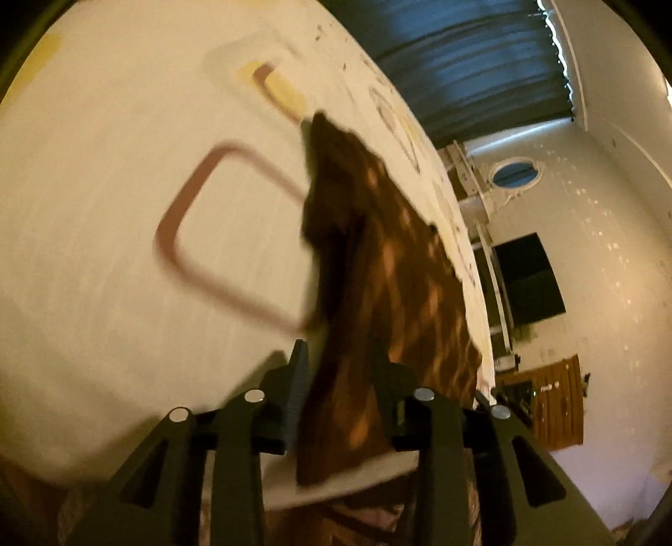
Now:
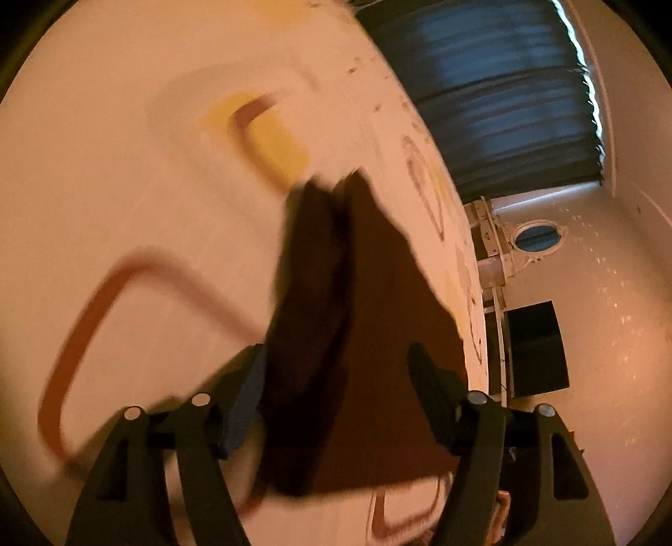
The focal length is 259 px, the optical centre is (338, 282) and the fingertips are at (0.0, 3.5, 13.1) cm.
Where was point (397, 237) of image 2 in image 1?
[380, 165]
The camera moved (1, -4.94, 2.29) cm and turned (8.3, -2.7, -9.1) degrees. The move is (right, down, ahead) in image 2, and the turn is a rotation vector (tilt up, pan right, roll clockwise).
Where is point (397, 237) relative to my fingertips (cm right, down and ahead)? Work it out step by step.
Same point in image 1: (380, 165)
Lens distortion: too large to triangulate
Estimated depth ≈ 28.0 cm
Right of the camera ≈ 6.6 cm
Down from the camera ≈ -5.1 cm
From the fingertips = (right, down, depth) - fingertips = (6.6, -5.1, 28.0) - (0.0, 3.5, 13.1) = (6.6, -8.6, 14.9) cm
Between the fingers? no
